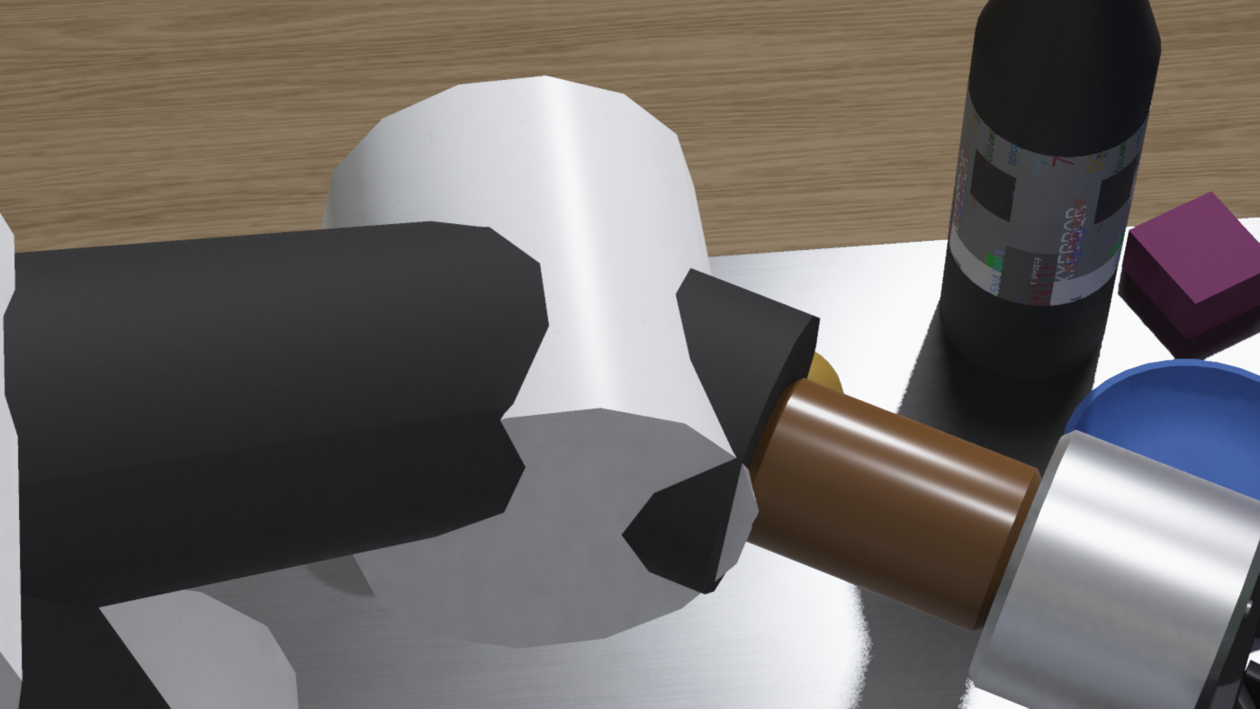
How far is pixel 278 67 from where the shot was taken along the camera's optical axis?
7.142 ft

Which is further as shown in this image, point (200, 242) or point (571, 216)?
point (571, 216)

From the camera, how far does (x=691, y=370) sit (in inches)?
32.58

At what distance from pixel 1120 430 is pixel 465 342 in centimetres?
35.6

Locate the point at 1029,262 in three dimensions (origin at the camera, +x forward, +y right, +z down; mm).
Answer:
(1049, 134, -31)

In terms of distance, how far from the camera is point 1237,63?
2.19m

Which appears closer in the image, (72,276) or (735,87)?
(72,276)

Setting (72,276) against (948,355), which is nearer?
(72,276)

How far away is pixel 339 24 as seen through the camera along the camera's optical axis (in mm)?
2203

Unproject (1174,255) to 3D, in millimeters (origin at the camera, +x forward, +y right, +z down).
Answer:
(1106, 192, -35)

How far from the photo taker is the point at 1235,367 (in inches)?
42.33

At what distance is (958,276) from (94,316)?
453 millimetres

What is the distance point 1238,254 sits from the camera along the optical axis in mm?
1106

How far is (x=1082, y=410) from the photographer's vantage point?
106.3 centimetres

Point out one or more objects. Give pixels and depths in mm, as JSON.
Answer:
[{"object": "block", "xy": [1195, 264], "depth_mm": 1103}]

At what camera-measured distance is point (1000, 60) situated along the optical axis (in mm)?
994

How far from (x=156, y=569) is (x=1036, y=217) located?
1.345 feet

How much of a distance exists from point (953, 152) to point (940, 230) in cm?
7.2
